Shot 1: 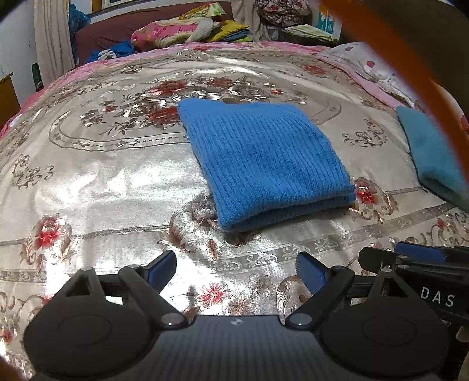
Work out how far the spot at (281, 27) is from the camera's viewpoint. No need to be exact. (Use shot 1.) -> 1408 millimetres
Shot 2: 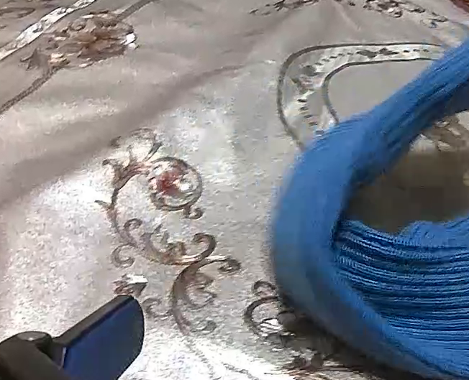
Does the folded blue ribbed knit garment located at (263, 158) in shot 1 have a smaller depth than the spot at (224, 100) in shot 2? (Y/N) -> Y
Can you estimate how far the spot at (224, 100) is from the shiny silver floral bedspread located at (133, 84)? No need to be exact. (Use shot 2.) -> 66 millimetres
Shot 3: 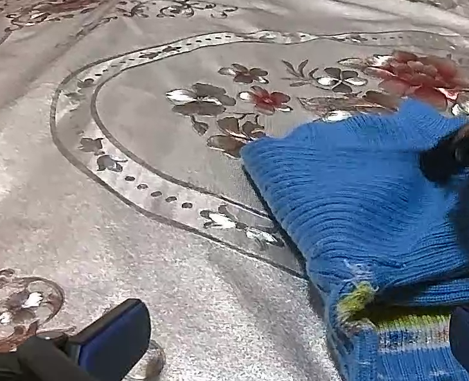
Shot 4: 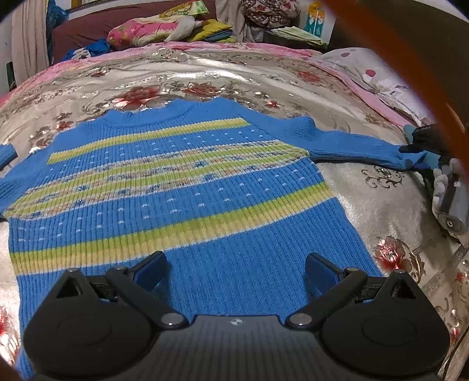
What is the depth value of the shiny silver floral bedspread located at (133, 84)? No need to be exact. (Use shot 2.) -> 341 millimetres
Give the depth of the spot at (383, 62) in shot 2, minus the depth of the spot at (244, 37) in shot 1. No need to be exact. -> -1035 millimetres
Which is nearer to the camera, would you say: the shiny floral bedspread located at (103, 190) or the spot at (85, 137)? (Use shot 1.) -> the shiny floral bedspread located at (103, 190)
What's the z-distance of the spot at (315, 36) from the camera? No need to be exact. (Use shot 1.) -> 1127 millimetres
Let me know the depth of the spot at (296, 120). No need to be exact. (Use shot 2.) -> 309 millimetres
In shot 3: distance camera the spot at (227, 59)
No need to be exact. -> 412 millimetres
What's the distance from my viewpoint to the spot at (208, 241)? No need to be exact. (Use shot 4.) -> 168 millimetres
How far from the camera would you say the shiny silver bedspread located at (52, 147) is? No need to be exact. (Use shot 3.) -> 287 millimetres
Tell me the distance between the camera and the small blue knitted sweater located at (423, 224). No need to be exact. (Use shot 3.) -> 201 millimetres
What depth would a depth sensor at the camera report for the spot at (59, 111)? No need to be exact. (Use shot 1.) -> 415 millimetres
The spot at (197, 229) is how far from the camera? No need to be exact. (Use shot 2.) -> 235 millimetres
